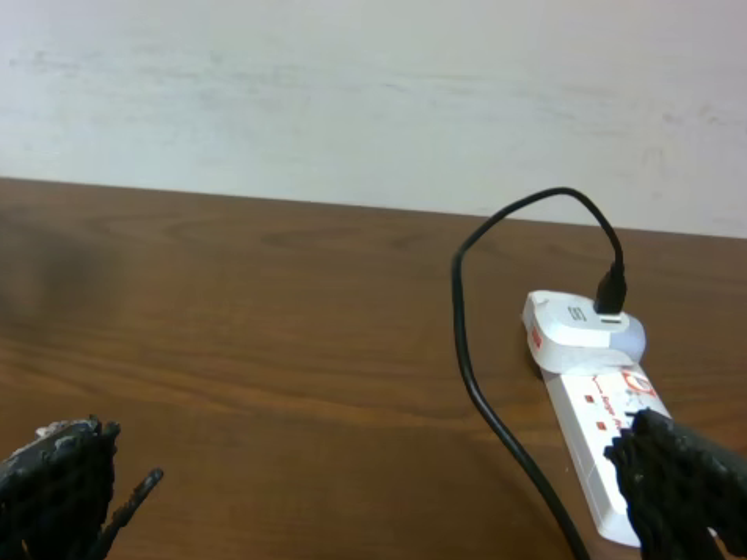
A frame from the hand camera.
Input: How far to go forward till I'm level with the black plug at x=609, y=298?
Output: About 230 millimeters
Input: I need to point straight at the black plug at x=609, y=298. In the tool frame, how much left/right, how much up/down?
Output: 166 millimeters to the right, then 79 millimeters down
